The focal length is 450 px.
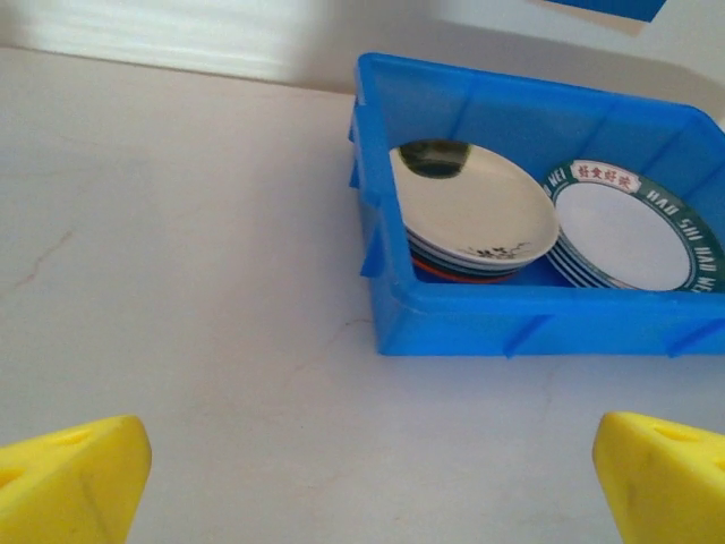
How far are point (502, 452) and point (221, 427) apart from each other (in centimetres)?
17.9

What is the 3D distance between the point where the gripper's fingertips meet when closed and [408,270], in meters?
0.15

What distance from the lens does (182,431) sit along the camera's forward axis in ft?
0.84

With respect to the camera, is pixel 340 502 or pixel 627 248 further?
pixel 627 248

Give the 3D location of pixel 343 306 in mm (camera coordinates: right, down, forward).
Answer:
(-14, 26, 332)

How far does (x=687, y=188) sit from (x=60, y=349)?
55.6 centimetres

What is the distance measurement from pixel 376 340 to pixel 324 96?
11.63 inches

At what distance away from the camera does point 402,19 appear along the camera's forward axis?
448 mm

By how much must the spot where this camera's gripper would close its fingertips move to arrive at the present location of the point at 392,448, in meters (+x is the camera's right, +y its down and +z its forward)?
(0.017, 0.076, 0.184)

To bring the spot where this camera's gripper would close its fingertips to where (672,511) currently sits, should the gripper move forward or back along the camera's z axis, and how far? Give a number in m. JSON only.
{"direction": "back", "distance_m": 0.022}

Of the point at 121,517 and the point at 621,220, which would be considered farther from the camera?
the point at 621,220

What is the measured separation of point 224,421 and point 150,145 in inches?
10.01

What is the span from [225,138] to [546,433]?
1.184ft

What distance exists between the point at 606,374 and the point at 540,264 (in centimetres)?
10.3

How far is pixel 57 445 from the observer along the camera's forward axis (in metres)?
0.08

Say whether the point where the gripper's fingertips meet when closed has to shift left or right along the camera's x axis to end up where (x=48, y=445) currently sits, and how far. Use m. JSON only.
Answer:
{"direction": "left", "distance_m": 0.057}

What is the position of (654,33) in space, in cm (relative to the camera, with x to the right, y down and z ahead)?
(32.5, -26.5, 49.2)

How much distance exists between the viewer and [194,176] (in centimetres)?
37.5

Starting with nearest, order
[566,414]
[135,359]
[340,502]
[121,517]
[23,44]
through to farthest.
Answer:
1. [121,517]
2. [340,502]
3. [135,359]
4. [566,414]
5. [23,44]

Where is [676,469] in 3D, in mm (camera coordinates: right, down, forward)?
(50, 31, 70)

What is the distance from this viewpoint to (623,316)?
286mm

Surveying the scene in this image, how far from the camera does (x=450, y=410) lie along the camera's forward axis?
0.985 ft

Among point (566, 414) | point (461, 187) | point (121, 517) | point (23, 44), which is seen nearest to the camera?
point (121, 517)

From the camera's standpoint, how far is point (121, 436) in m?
0.09

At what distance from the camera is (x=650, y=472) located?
0.08 metres

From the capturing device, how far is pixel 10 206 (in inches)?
12.58

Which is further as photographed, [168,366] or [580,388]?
[580,388]
